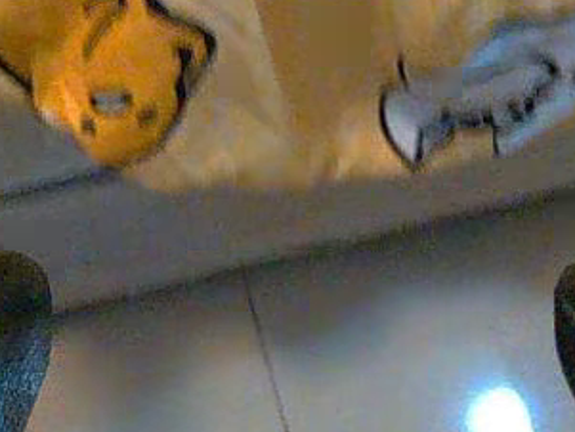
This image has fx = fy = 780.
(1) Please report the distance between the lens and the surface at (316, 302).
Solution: 81.2 cm
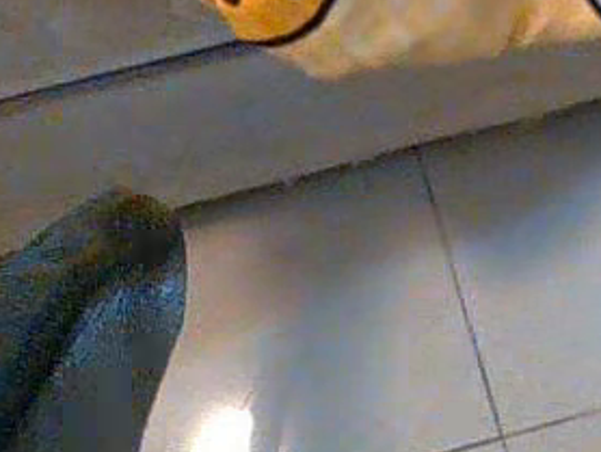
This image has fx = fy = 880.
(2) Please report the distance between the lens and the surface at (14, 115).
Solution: 58.2 cm
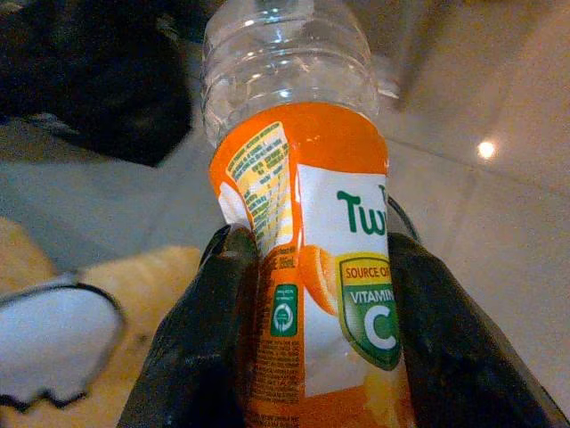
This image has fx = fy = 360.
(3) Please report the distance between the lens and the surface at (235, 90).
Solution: 11.5 cm
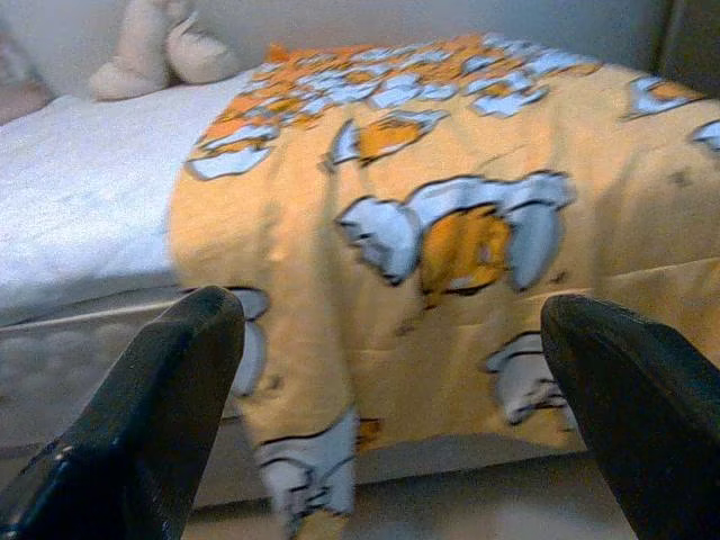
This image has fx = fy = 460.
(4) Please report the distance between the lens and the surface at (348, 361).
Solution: 58.1 cm
